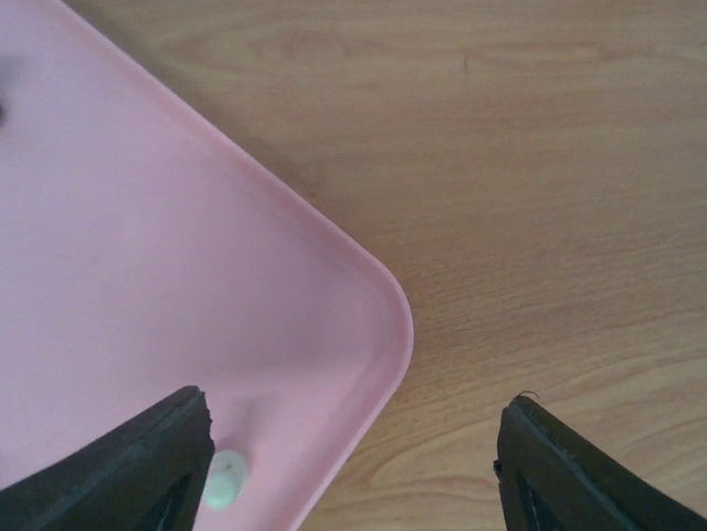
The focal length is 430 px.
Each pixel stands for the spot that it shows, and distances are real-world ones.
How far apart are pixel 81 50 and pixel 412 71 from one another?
149 millimetres

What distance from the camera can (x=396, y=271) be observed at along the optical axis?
18.5 cm

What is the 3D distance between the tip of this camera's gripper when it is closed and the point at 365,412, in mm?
66

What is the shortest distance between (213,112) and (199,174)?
1.25 inches

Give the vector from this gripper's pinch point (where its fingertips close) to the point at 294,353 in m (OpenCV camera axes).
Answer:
(-0.024, 0.000, 0.071)

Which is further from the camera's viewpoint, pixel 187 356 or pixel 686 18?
pixel 686 18

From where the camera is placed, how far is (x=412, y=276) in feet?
0.612

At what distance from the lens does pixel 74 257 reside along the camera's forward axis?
0.527 feet

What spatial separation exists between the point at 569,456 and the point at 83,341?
0.157 m

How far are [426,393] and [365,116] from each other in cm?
12.7

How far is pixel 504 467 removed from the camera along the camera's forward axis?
0.092 meters

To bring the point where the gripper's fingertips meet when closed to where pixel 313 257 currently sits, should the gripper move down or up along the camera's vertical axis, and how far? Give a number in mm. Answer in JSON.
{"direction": "up", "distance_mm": 37}

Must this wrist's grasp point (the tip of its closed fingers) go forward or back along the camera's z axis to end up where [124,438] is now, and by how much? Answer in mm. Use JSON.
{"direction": "back", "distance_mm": 26}

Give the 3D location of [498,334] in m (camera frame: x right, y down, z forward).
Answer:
(0.063, 0.030, 0.187)

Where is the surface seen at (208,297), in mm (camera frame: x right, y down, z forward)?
(-56, 12, 166)

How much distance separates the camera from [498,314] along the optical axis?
18.9cm

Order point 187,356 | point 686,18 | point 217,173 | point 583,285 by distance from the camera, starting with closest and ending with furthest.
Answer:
point 187,356, point 217,173, point 583,285, point 686,18

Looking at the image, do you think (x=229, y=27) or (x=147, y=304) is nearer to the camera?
(x=147, y=304)

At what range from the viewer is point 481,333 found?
0.185 m

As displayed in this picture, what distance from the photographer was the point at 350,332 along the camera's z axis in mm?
173

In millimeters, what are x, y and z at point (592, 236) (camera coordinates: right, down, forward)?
(116, -14, 210)

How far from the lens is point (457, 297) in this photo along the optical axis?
188 millimetres

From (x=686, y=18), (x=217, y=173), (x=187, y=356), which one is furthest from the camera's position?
(x=686, y=18)

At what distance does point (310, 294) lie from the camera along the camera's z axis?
0.174m

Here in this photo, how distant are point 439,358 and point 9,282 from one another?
0.164 m

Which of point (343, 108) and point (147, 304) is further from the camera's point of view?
point (343, 108)

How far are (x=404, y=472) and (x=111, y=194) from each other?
0.158 m
